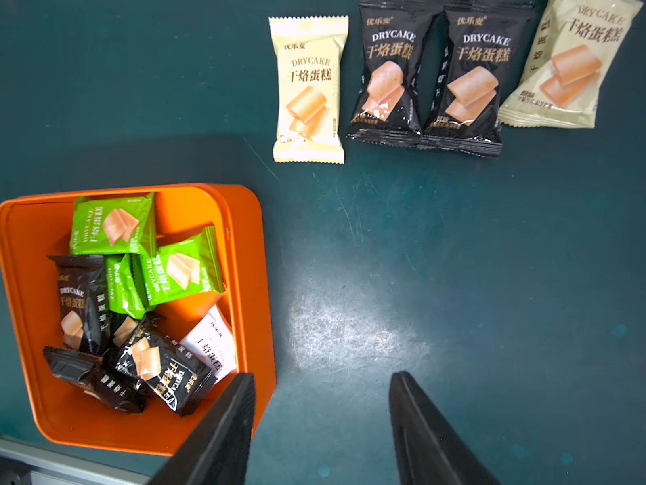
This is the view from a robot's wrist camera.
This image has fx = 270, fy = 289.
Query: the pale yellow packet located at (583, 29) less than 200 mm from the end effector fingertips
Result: no
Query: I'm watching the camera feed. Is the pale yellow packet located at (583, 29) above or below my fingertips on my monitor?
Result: above
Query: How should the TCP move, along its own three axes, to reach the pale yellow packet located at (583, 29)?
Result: right by 16.5 cm, up by 12.1 cm, forward by 13.9 cm
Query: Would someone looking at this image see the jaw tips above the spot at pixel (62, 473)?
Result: yes
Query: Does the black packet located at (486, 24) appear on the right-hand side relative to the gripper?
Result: yes
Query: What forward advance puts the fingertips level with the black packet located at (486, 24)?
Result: about 14.9 cm
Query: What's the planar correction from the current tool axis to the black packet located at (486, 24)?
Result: right by 11.1 cm, up by 12.5 cm
